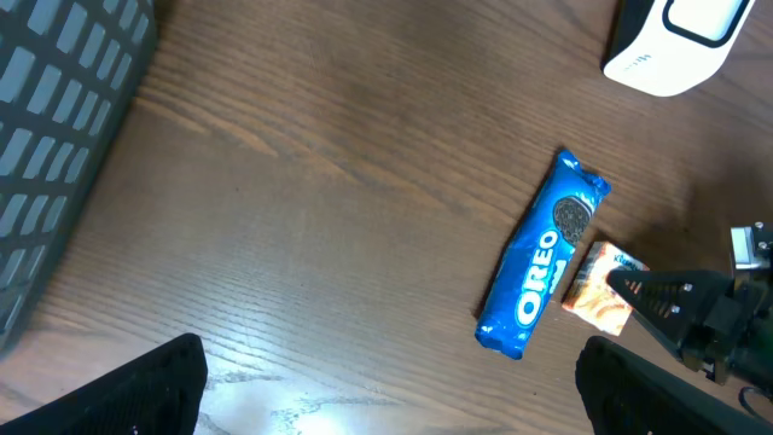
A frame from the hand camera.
[INFO] shift to point the fingers at the grey basket at (76, 44): left 175 mm / up 64 mm
[INFO] the grey basket at (76, 44) depth from viewpoint: 217 mm
